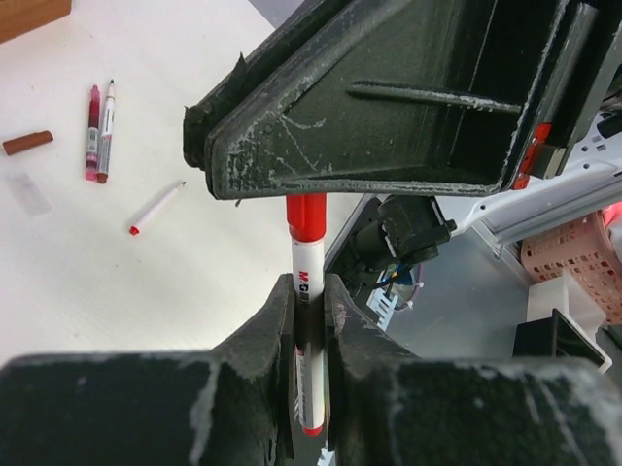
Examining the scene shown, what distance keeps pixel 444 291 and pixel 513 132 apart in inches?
22.16

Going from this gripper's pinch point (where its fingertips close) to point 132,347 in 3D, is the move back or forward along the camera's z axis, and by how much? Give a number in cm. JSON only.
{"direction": "forward", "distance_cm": 19.5}

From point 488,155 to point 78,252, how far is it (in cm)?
36.4

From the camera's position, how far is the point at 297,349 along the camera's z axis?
12.6 centimetres

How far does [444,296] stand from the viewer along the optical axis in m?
0.619

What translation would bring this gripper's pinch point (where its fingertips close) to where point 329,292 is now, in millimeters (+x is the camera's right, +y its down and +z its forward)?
(6, 0, -30)

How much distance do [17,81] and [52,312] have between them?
23.8cm

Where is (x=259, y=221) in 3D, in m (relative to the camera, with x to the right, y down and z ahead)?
(-0.071, -0.013, 0.475)

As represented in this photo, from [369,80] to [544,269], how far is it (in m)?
0.823

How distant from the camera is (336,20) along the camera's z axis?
0.257 feet

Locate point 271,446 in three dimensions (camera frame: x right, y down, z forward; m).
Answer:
(-0.008, 0.038, 0.068)

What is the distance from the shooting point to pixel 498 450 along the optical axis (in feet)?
0.095

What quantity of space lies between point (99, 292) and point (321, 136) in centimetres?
33.9

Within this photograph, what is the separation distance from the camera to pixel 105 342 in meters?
0.334

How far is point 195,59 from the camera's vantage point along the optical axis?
51.7cm

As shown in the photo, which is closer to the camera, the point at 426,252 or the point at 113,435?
the point at 113,435

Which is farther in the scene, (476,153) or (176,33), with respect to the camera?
(176,33)

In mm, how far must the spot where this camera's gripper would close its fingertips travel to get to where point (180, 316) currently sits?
273

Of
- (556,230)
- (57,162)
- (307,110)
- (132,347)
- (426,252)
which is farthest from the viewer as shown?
(556,230)

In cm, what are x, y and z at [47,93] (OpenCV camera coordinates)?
(-27.9, -14.3, 38.7)

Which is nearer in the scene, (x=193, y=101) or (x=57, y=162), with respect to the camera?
(x=57, y=162)

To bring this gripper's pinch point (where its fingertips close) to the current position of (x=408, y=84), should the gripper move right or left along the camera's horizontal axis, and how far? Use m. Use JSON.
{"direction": "right", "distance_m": 0.024}

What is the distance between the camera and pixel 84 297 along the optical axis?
0.337 metres

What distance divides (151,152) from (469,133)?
0.400m

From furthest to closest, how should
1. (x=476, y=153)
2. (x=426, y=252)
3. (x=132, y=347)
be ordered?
(x=426, y=252), (x=132, y=347), (x=476, y=153)

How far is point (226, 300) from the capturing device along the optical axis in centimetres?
41.2

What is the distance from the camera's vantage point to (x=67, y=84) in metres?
0.402
